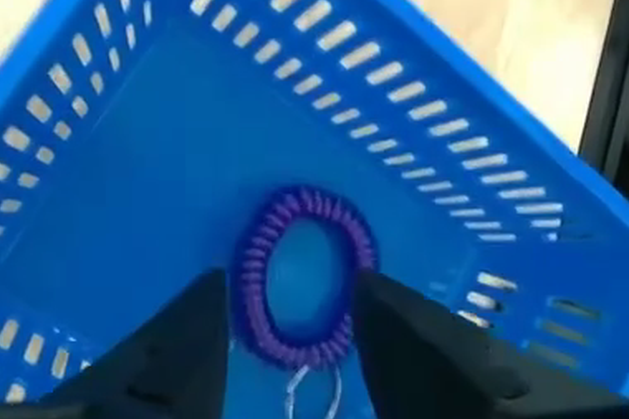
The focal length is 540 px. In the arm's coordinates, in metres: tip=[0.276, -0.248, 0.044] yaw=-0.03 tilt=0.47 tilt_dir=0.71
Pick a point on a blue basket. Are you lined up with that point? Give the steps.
Blue basket: pixel (225, 70)
Where the gripper would land: (229, 257)
Error right in the image ≈ 0.000 m
Error up in the image ≈ 0.051 m
Image right, in the arm's axes = (cos(yaw), sin(yaw)) = (cos(-0.03), sin(-0.03)) = (1.000, -0.030)
Image up, in the arm's axes = (-sin(yaw), cos(yaw)) = (0.030, 1.000)
Move = error right × image right + error up × image up = 0.000 × (1.000, -0.030) + 0.051 × (0.030, 1.000) = (0.002, 0.051) m
Goal = tip + move = (0.276, -0.248) + (0.002, 0.051) = (0.278, -0.197) m
Distance to move = √(0.002² + 0.051²) = 0.051 m
Lined up (within 0.02 m)? 0.051 ≥ 0.02, so no
